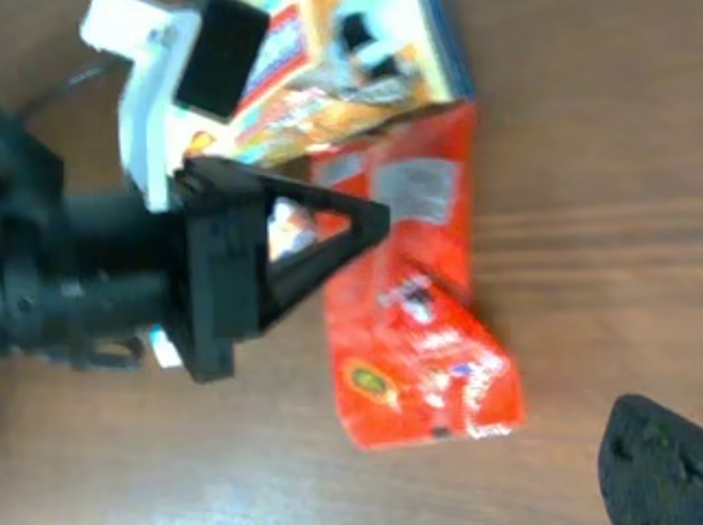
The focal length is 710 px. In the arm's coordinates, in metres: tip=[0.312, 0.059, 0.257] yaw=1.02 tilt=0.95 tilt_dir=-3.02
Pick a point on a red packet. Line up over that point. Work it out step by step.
Red packet: pixel (428, 388)
Spot straight below the gripper: (691, 382)
Error right in the image ≈ -0.104 m
Error up in the image ≈ -0.004 m
Image right, in the arm's axes = (cos(yaw), sin(yaw)) = (cos(1.02), sin(1.02)) = (0.523, 0.852)
Image up, in the arm's axes = (-sin(yaw), cos(yaw)) = (-0.852, 0.523)
Move = error right × image right + error up × image up = -0.104 × (0.523, 0.852) + (-0.004) × (-0.852, 0.523) = (-0.051, -0.091) m
Target = tip + move = (0.312, 0.059) + (-0.051, -0.091) = (0.261, -0.032) m
Distance to move = √((-0.051)² + (-0.091)²) = 0.104 m
Lined up to begin with (within 0.02 m)? 0.104 ≥ 0.02, so no
